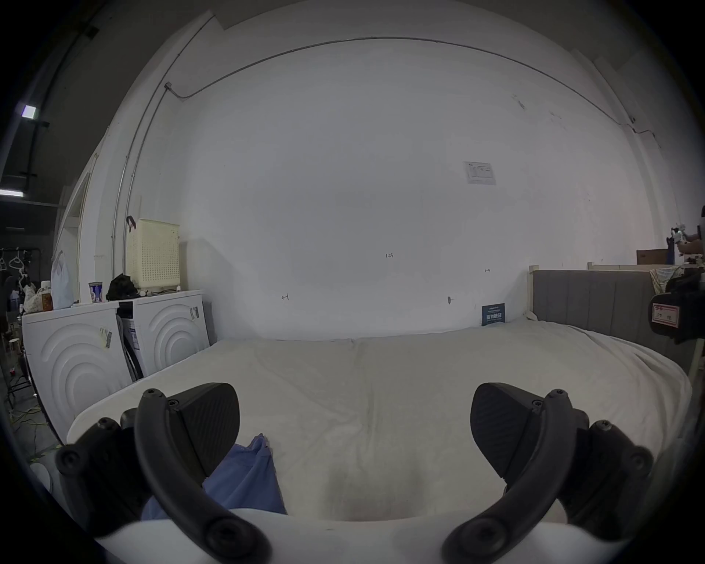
Please report the distance between the lens and the spot at (221, 186). Report lengths in inches. Number only.
49.5
Is the spot at (412, 456) farther from the camera than the spot at (433, 288)?
nope
the depth at the spot at (324, 339)? Report lengths in inches. Number only.
48.1
how far the spot at (248, 297) from the spot at (389, 273)
Report lengths in inches. Number only.
35.9
How far into the scene is the spot at (406, 101), counting from the camera? Report lengths in inches. Number only.
43.3
From this vantage point, how far off is the spot at (248, 297)? Report lengths in inches. Number only.
49.8
